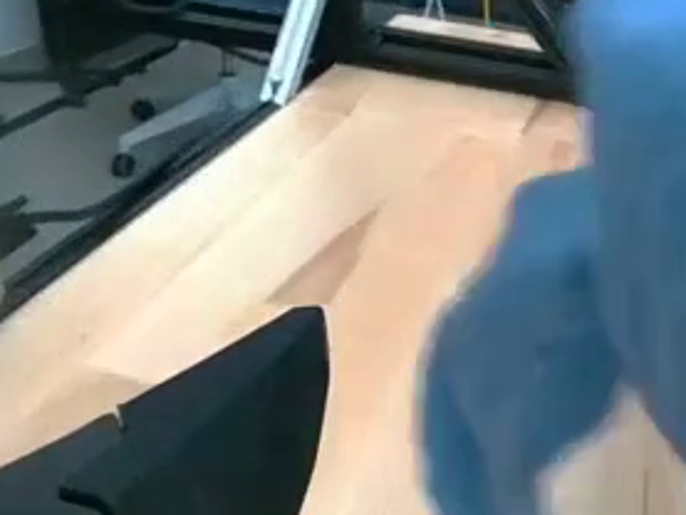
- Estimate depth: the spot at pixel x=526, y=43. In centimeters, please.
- 72.9cm
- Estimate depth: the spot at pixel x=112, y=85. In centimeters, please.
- 294.1cm
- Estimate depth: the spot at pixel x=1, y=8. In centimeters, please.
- 295.2cm
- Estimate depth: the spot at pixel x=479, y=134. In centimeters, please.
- 59.4cm
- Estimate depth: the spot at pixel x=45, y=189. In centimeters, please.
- 225.9cm
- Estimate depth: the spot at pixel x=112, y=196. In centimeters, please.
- 49.8cm
